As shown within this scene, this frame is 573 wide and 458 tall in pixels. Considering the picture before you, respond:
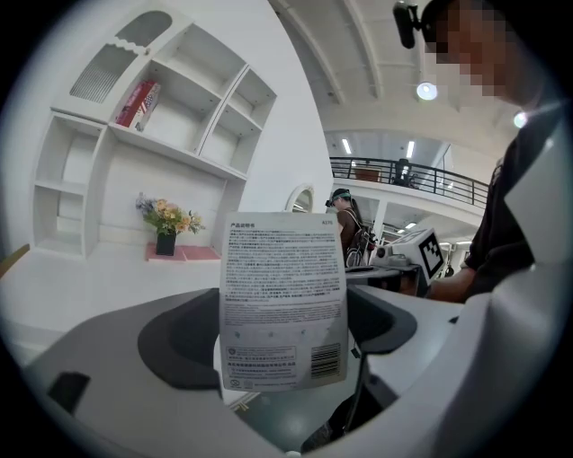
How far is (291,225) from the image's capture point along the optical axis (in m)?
0.106

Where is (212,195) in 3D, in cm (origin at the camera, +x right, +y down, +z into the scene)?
(-49.3, -22.4, 82.5)

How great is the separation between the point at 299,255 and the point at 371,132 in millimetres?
5715

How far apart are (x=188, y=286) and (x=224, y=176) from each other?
645 mm

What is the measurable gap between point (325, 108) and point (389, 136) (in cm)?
275.5

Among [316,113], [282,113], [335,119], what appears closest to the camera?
[282,113]

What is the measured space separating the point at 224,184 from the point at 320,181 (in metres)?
1.531

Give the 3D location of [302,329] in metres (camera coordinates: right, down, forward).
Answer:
(0.012, 0.073, 0.086)

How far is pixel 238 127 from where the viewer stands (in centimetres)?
70.6

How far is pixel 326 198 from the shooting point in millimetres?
2302

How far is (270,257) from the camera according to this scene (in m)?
0.099

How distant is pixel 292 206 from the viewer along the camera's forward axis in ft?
4.848

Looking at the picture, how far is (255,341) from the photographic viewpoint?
0.266ft

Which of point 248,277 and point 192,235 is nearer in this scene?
point 248,277

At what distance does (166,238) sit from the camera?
526 millimetres

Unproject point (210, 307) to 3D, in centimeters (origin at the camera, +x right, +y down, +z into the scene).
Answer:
(-5.1, 5.4, 7.8)

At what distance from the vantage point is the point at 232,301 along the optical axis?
0.291 feet

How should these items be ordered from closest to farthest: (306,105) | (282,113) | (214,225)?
(214,225)
(282,113)
(306,105)

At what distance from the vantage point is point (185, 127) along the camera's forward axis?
0.554 m

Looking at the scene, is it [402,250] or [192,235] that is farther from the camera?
[192,235]

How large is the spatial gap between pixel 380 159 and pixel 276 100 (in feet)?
14.141

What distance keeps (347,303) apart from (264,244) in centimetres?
7.8

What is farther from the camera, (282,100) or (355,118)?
(355,118)
